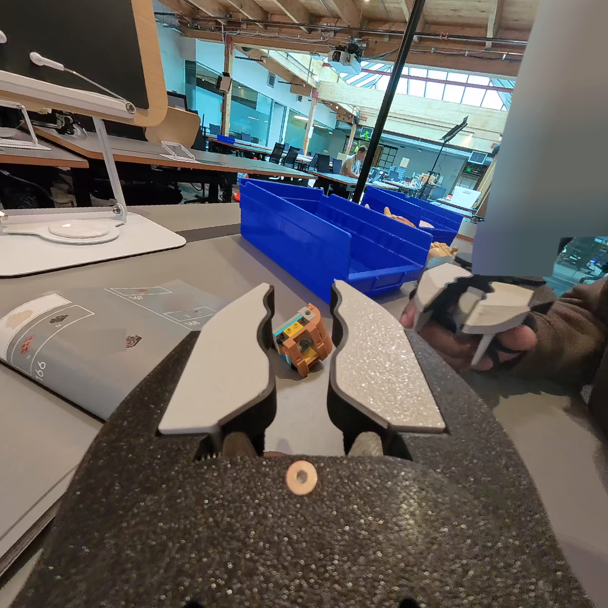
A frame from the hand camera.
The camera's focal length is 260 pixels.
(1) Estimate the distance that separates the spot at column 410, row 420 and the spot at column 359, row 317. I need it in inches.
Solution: 1.7 inches.
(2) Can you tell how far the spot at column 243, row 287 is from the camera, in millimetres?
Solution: 341 millimetres.
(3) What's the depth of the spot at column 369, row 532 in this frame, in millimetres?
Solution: 43 millimetres.
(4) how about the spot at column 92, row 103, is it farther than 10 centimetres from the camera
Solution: Yep.
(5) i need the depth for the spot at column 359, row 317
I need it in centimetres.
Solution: 10.0 centimetres.
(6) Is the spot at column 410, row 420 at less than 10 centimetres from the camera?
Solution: Yep.
